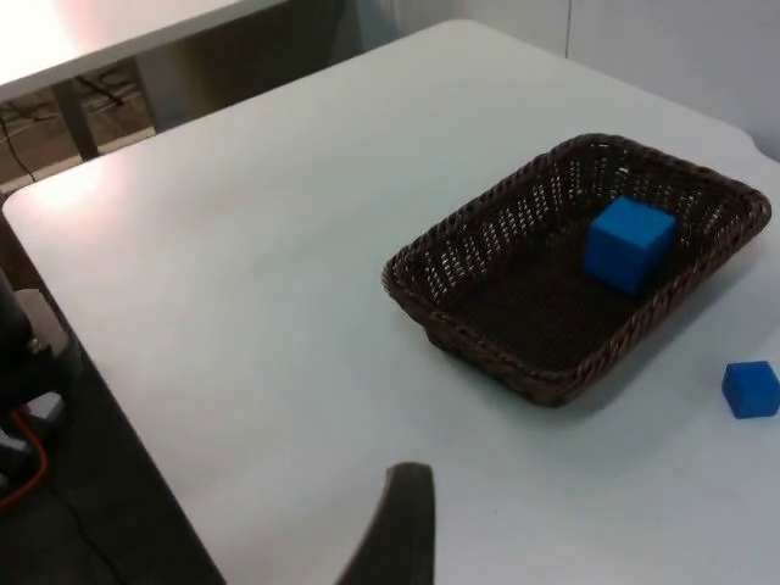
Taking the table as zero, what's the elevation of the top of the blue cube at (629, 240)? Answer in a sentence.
Its top is 66 millimeters up.

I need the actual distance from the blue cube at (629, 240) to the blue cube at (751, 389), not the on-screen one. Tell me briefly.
Best guess: 147 millimeters.

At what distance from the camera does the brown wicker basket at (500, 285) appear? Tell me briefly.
About 657 millimeters.

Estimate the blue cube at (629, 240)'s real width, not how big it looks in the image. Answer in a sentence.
I'd put it at 65 millimeters.

